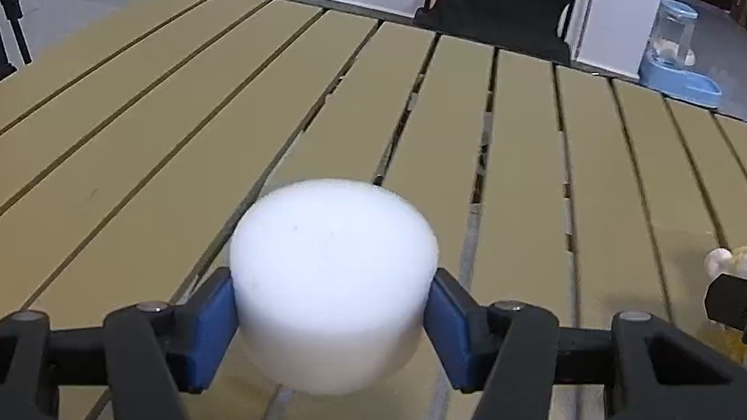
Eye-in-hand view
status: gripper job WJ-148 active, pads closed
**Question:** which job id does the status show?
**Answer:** it's WJ-148

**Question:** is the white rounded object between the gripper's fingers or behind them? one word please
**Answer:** between

**Question:** Farther one, the slatted table near (x=29, y=151) or the white foam puck near (x=333, y=281)?
**Answer:** the slatted table

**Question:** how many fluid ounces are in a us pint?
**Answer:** there are 16 us fluid ounces in a us pint.

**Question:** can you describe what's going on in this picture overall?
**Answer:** a gripper with dark arms and blue pads is holding a smooth, rounded white object. behind it is a tan surface made of long slats with dark gaps between them. a light blue item with a clear container sits in the background at the top right.

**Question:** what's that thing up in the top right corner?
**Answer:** it's a light blue plastic item with a clear container on top and a tray-like base.

**Question:** Estimate the white foam puck near (x=333, y=281)'s real width, not how big it looks in the image.
**Answer:** approx. 1.8 inches

**Question:** What's the straight distance from the slatted table near (x=29, y=151) over to the white foam puck near (x=333, y=281)?
**Answer:** approx. 10.6 inches

